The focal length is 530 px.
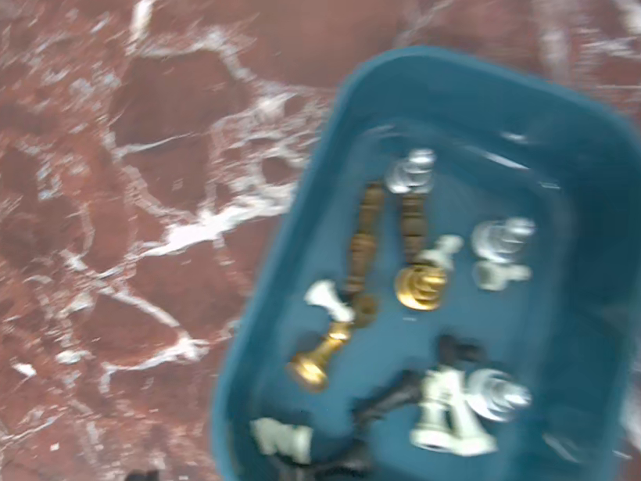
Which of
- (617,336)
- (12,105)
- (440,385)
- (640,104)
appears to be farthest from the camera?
(640,104)

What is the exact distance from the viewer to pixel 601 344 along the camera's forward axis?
0.30 metres

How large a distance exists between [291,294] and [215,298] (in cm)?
4.7

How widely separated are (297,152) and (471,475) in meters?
0.20

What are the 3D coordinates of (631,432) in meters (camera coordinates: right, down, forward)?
(0.159, 0.094, 0.330)

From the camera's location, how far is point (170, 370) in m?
0.31

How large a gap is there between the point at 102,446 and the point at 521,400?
23.4 cm

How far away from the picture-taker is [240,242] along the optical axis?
335mm

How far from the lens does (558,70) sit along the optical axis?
1.255 feet

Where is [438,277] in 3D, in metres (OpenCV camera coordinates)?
(0.063, 0.018, 0.326)

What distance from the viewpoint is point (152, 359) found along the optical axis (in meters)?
0.31

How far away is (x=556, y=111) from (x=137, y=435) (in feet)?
0.96

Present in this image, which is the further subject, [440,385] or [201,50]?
[201,50]

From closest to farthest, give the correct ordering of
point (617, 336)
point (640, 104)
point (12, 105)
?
point (617, 336)
point (12, 105)
point (640, 104)

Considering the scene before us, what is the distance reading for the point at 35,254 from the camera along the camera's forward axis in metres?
0.32

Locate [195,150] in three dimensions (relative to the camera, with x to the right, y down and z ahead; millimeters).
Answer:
(-87, -57, 347)

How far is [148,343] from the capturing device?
1.029 ft

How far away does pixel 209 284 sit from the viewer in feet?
1.07

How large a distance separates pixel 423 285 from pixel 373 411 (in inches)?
2.82

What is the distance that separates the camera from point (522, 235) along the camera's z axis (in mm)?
313

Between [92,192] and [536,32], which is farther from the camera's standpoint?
[536,32]

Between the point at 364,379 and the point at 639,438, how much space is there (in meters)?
0.14

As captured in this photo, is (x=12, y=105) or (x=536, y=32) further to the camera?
(x=536, y=32)
